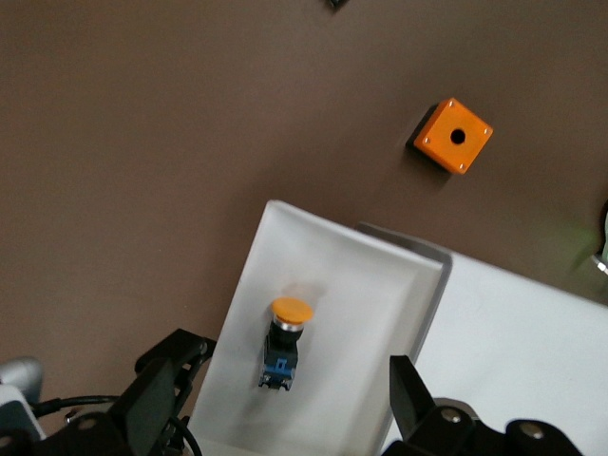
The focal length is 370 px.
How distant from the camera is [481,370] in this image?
0.34 m

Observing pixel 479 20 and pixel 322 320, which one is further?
pixel 479 20

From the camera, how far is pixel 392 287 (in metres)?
0.36

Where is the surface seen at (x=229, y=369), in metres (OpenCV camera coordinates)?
(-0.078, 0.141, 0.370)

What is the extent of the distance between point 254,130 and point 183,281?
9.93 inches

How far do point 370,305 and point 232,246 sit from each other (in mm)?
266

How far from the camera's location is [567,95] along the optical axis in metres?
0.57

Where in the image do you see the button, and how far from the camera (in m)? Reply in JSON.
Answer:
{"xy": [283, 346], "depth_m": 0.359}

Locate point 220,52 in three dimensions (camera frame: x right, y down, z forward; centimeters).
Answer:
(-11.9, -24.6, 50.9)

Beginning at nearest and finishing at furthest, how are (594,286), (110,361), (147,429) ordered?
(147,429) → (110,361) → (594,286)

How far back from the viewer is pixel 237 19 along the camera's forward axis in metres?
0.50

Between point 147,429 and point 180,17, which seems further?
point 180,17

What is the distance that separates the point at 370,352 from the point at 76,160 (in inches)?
18.56

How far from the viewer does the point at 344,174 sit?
55.9 centimetres

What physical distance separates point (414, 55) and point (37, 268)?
63.8 cm

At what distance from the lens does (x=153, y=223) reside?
0.54 m

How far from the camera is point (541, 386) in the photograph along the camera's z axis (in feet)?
1.15

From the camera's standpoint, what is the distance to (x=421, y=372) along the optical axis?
0.34 metres
